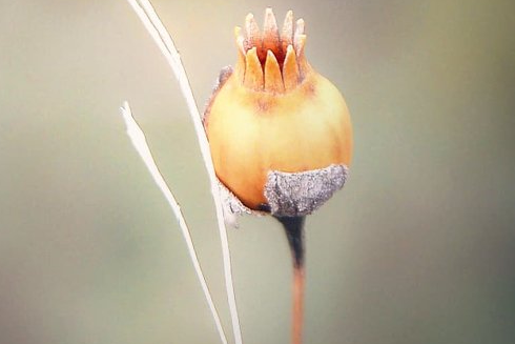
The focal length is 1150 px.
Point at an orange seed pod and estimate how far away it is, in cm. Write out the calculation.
Position in the image: (277, 124)
Endpoints: (267, 8), (290, 215)
Apparent span = sqrt((290 - 267)^2 + (215 - 8)^2) = 208 px
Actual span: about 1.5 cm
Depth = focal length * actual span / apparent span = 1150 * 1.5 / 208 = 8.3 cm
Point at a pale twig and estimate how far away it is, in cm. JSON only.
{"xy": [196, 115], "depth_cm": 8.5}
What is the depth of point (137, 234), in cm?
8.7
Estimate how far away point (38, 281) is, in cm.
8.8
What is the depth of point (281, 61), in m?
0.083
